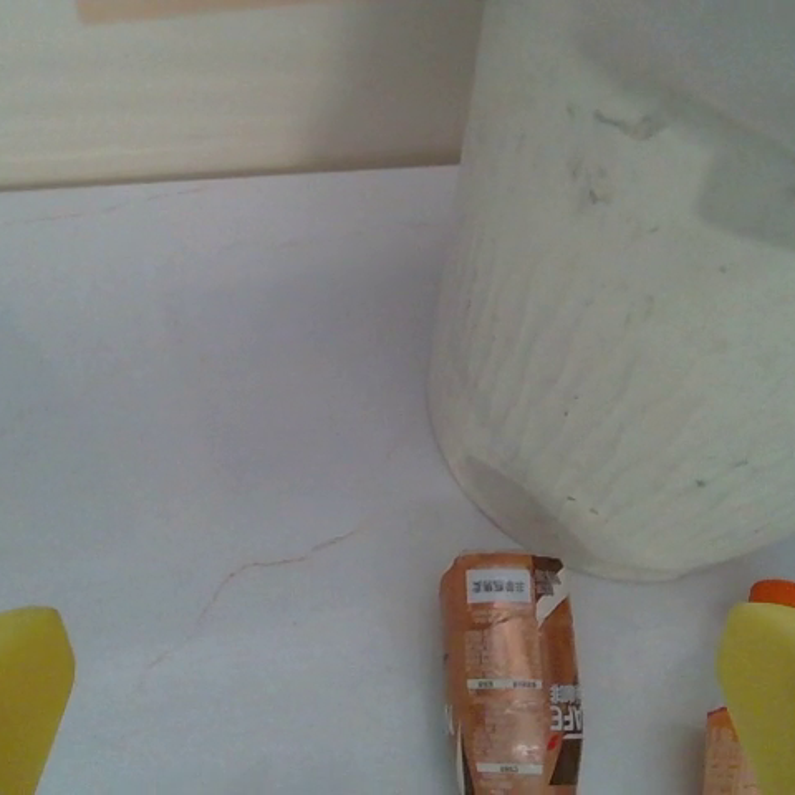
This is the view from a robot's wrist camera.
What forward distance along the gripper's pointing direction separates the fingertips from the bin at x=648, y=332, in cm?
Still 10.4 cm.

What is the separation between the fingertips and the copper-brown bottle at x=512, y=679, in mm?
I'd put it at 194 mm.

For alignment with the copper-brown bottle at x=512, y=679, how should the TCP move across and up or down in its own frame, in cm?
It's 5.0 cm right and 14.5 cm down in the gripper's frame.

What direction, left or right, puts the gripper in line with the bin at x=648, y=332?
Looks like right.

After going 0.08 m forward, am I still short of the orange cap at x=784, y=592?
yes

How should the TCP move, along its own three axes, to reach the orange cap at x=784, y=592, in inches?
Using the gripper's own axes, the move from the fingertips to the orange cap at x=784, y=592 is 7.5 in right, 5.8 in down and 6.8 in forward.

